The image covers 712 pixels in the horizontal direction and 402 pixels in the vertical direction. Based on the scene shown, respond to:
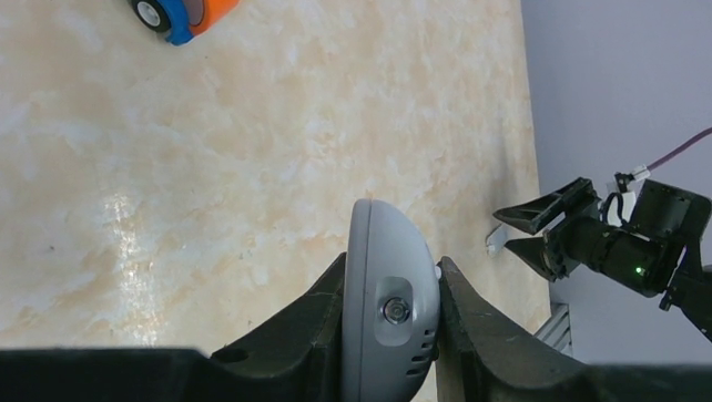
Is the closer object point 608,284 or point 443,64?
point 443,64

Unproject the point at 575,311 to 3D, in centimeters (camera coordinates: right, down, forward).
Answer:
(40.2, 20.3, 84.4)

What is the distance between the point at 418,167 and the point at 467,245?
0.136 metres

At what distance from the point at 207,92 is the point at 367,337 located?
0.276 metres

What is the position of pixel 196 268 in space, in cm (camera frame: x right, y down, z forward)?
(-10.4, 4.5, 32.3)

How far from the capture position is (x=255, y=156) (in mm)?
359

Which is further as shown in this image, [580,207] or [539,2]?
[539,2]

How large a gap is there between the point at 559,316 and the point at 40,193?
79.2 cm

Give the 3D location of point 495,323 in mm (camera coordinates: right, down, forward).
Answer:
(28, 24, 93)

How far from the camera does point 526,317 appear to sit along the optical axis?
2.343 feet

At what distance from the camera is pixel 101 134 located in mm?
283

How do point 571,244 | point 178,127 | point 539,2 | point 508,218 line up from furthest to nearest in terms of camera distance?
point 539,2 > point 508,218 > point 571,244 > point 178,127

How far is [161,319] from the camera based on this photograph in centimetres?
30.4

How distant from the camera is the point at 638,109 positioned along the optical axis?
71.1 cm

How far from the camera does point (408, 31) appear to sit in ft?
1.666

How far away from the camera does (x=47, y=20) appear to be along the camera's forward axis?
26.5 cm

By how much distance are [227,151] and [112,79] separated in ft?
0.273

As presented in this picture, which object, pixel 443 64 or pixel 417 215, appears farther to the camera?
pixel 443 64

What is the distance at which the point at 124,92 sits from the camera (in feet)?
0.959

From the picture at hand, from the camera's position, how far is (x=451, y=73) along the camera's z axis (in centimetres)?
57.1

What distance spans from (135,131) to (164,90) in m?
0.033

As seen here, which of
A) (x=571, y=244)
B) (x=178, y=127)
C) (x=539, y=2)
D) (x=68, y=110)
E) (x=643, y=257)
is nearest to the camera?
(x=68, y=110)

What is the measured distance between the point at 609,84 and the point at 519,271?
334 millimetres
